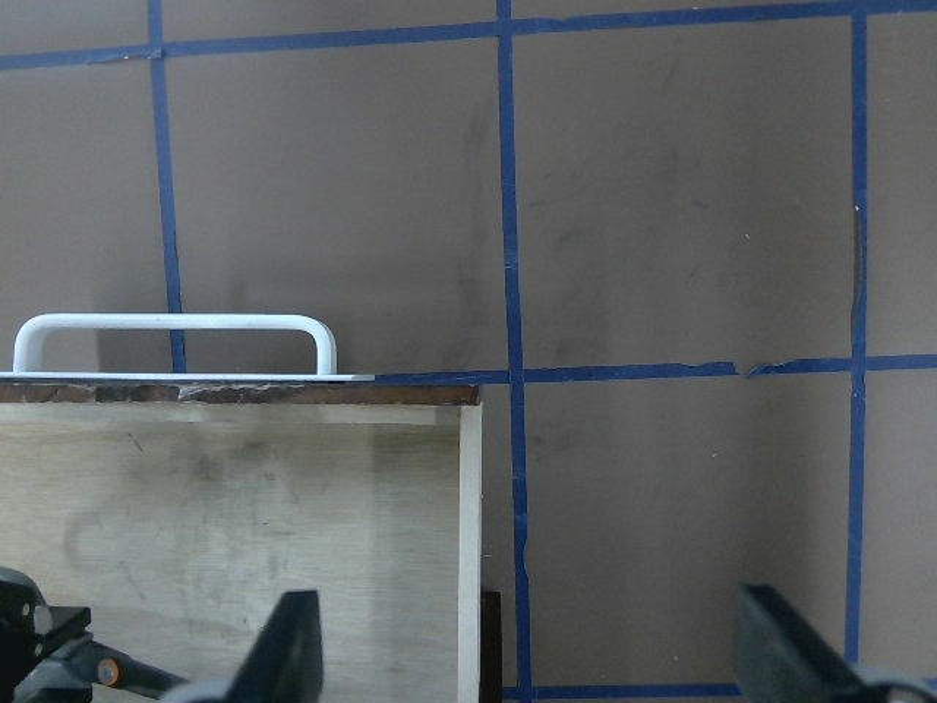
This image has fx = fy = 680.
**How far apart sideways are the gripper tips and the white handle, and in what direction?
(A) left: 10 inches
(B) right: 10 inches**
A

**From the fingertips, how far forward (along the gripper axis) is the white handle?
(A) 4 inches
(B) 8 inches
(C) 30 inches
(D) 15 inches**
B

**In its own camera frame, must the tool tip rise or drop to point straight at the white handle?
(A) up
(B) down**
A

